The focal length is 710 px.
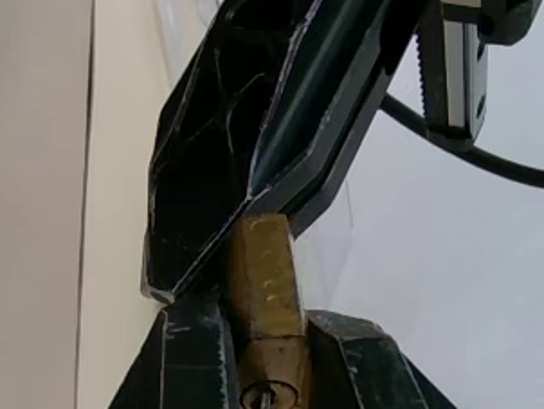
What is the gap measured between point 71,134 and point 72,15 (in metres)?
0.065

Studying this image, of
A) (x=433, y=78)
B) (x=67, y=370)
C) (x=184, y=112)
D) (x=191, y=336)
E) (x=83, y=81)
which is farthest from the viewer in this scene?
(x=83, y=81)

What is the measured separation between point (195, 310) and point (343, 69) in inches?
1.86

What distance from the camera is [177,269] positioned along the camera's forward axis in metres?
0.099

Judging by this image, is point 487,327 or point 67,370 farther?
point 487,327

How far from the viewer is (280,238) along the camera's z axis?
9.8 centimetres

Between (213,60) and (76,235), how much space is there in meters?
0.235

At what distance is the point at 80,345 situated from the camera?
0.309 m

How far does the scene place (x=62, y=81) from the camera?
338mm

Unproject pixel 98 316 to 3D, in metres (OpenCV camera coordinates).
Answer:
(-0.082, 0.053, 0.328)

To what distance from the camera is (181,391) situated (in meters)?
0.069

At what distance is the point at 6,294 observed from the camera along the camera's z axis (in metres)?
0.259

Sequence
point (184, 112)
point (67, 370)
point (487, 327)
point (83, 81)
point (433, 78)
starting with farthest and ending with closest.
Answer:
point (487, 327)
point (83, 81)
point (67, 370)
point (433, 78)
point (184, 112)

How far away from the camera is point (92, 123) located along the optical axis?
0.357 meters

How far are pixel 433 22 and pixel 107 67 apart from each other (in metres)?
0.281

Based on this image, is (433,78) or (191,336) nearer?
(191,336)

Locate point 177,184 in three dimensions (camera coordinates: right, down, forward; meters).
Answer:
(-0.014, -0.003, 0.103)

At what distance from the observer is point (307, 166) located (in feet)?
0.354

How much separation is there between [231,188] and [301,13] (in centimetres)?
2.9

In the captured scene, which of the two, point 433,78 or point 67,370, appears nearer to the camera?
point 433,78

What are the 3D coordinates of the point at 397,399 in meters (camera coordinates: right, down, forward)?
(0.013, 0.020, 0.072)

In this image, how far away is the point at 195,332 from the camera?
3.21 inches

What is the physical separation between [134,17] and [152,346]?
15.18 inches
